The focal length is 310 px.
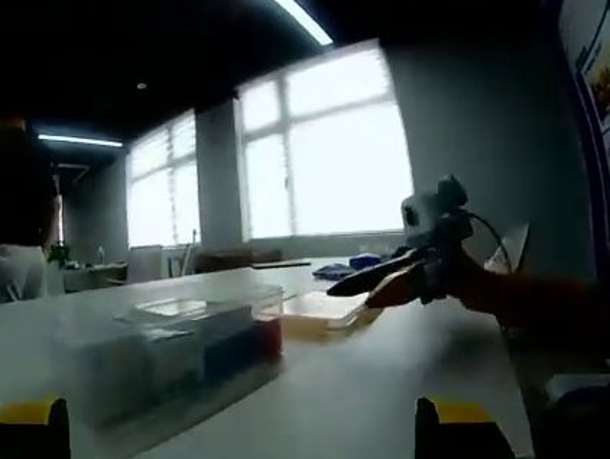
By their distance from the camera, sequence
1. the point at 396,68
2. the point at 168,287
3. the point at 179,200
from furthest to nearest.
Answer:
the point at 179,200 → the point at 396,68 → the point at 168,287

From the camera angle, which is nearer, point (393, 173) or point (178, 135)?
point (393, 173)

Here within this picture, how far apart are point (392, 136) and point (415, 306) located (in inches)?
80.93

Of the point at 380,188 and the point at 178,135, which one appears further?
the point at 178,135

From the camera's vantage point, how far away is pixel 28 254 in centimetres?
89.8

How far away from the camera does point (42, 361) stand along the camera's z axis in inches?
9.38

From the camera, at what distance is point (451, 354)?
0.28 meters

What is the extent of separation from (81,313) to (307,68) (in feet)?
9.10

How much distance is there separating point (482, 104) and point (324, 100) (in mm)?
1364

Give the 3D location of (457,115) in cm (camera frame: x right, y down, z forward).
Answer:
(120.1, -88.1, 202.3)

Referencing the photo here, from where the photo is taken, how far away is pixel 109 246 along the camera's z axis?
4154 mm

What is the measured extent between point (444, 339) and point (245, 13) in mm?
2885

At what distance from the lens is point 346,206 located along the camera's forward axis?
249.6 centimetres

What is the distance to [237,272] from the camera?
127.2cm

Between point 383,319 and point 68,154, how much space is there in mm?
5304

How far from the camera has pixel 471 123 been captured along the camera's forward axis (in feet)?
6.46

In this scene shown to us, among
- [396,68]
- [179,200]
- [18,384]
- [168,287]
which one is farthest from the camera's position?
[179,200]

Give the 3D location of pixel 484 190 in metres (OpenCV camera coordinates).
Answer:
(1.331, -0.308, 1.944)

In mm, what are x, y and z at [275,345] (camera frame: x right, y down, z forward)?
(-30, 127, 318)

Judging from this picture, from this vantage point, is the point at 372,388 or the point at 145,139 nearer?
the point at 372,388

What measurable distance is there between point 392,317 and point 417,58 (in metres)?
2.45

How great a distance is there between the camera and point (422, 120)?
2167 millimetres

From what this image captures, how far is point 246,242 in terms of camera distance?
292.9 centimetres
